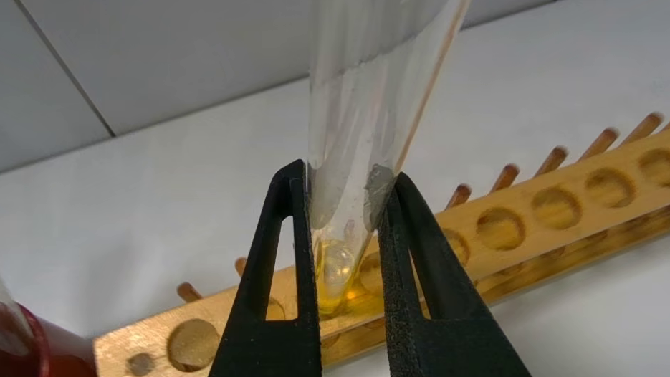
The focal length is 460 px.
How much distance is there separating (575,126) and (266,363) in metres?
0.344

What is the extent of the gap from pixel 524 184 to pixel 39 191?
0.330 m

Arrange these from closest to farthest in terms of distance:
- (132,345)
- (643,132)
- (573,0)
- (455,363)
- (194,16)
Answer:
1. (455,363)
2. (132,345)
3. (643,132)
4. (194,16)
5. (573,0)

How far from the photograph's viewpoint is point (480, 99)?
366 mm

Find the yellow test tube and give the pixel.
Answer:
[372, 117]

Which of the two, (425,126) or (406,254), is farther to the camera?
(425,126)

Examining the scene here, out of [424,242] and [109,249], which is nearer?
[424,242]

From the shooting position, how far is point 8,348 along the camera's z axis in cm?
20.7

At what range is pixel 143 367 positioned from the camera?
0.186 m

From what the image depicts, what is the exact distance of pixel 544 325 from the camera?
0.285 meters

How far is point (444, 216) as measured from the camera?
218mm

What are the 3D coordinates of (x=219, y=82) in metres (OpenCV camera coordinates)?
(-0.089, -0.081, 0.352)

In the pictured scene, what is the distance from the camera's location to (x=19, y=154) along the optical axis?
0.335 meters

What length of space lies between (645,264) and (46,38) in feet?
1.318

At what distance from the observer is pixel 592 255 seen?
0.294m

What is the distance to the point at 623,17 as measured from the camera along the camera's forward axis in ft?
1.337

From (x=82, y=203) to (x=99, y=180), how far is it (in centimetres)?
2.1

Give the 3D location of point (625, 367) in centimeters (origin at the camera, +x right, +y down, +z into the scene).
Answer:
(16.5, 10.2, 27.3)
